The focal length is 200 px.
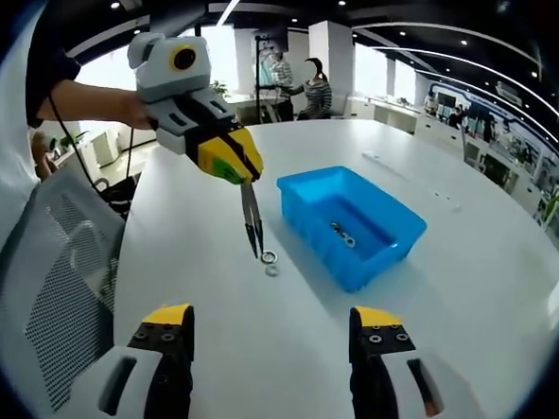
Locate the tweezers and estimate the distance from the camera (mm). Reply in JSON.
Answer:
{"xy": [252, 219], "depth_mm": 184}

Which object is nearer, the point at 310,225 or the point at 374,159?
the point at 310,225

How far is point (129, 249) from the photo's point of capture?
0.223 metres

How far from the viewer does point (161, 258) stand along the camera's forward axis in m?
0.215

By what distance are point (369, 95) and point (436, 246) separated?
5109 mm

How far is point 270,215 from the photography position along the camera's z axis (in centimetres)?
28.7

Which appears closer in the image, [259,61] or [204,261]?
[204,261]

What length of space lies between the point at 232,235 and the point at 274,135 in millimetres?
481

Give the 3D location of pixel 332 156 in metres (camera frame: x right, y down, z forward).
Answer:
(0.134, -0.134, 0.481)

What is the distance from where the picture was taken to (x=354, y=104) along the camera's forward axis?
9.670 ft

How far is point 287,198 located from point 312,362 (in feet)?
0.621

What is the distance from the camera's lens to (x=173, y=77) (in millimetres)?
137

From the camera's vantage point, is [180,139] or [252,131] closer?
[180,139]

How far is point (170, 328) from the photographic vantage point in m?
0.101

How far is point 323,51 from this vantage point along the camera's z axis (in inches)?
122.50

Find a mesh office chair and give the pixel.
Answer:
(60, 272)

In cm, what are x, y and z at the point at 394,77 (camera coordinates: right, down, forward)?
(314.1, -363.1, 387.3)

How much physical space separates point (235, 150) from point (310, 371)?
193mm

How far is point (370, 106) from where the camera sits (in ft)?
8.528
